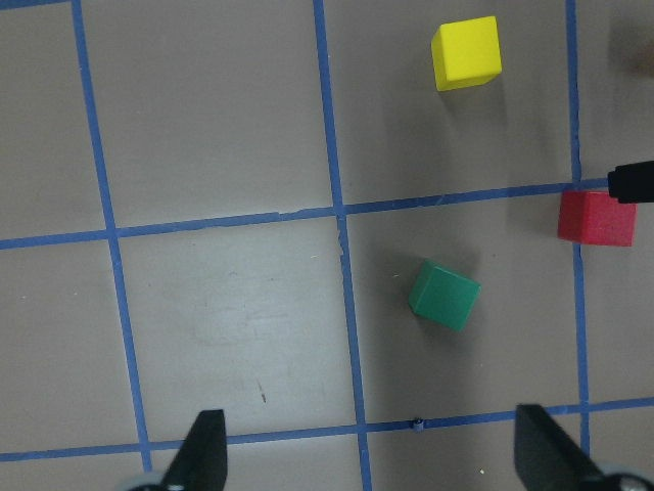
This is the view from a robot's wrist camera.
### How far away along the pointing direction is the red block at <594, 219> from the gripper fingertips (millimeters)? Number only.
280

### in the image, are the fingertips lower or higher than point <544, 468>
Higher

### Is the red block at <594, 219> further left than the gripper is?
No

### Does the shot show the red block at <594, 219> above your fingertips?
Yes

